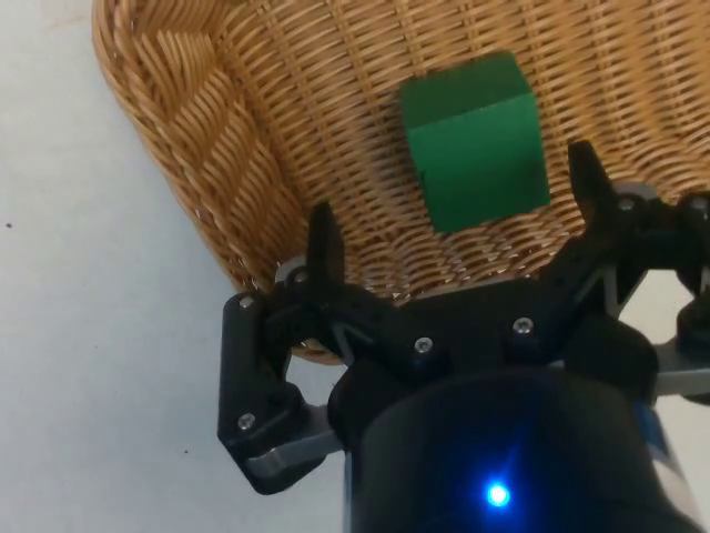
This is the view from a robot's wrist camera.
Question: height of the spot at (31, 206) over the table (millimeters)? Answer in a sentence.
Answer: It's 0 mm up.

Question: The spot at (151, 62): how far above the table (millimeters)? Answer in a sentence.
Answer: Its height is 57 mm.

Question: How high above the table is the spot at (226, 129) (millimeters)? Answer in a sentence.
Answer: It's 31 mm up.

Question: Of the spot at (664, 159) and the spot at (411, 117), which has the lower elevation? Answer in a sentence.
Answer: It's the spot at (664, 159).

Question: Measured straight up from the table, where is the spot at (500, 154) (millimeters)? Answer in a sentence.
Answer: It's 67 mm up.

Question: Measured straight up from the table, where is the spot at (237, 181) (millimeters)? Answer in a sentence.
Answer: It's 43 mm up.

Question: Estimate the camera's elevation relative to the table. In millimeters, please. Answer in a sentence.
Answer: It's 311 mm up.

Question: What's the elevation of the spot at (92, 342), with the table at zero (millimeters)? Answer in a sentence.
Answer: Its height is 0 mm.

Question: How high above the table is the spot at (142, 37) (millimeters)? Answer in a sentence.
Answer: It's 55 mm up.

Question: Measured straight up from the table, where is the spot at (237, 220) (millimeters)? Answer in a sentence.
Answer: It's 57 mm up.

